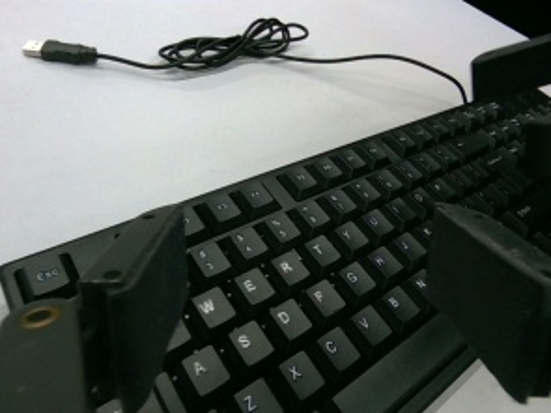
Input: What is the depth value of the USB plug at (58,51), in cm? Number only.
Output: 26.7
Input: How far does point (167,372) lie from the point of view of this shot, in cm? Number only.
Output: 14.1
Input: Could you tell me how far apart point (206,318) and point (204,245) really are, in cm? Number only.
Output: 3.3
